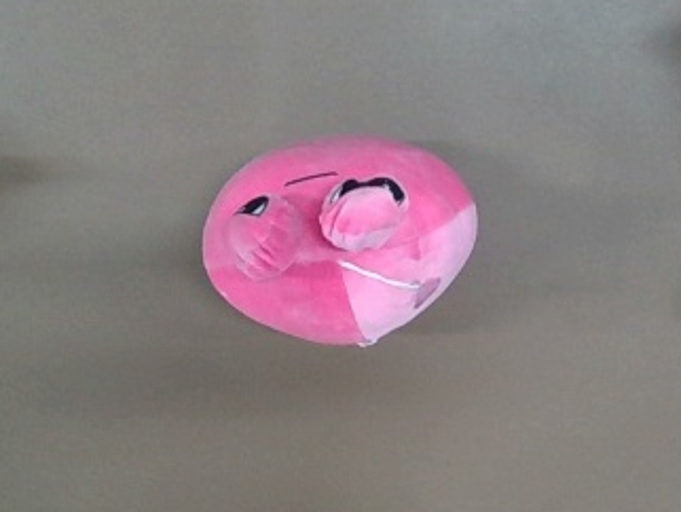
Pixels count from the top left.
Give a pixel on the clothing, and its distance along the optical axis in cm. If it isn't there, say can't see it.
can't see it

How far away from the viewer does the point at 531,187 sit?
63.2 centimeters from the camera.

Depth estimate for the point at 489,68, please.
Approximately 62.0 centimeters.

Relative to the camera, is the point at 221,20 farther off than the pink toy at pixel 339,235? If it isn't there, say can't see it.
yep

